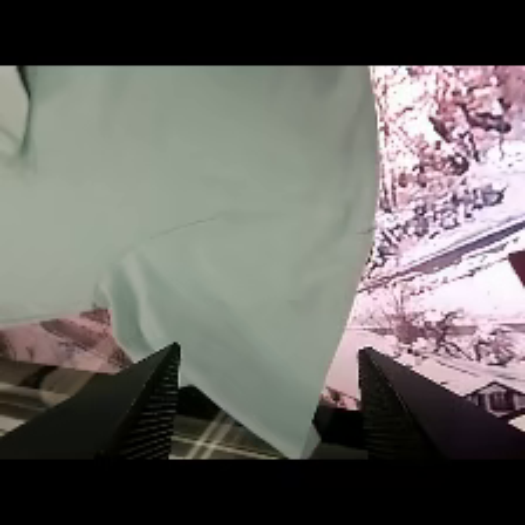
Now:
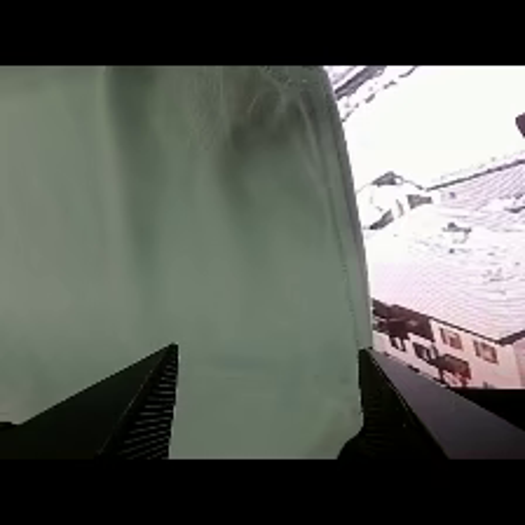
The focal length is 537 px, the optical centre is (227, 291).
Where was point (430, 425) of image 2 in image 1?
on the gripper
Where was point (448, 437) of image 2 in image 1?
on the gripper
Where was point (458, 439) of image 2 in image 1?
on the gripper
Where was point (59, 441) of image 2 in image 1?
on the gripper
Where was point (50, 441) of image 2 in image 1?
on the gripper
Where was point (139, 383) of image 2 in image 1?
on the gripper
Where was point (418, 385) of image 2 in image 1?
on the gripper
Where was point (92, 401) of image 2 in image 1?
on the gripper
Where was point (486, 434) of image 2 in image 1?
on the gripper
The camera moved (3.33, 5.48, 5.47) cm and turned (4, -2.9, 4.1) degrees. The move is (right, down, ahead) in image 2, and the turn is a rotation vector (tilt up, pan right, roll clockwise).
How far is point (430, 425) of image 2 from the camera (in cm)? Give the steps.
Match in image 1: it moves with the camera, so can't triangulate
Estimated depth ≈ 12.9 cm
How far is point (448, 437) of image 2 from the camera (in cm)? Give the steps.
Match in image 1: it moves with the camera, so can't triangulate
Estimated depth ≈ 12.1 cm
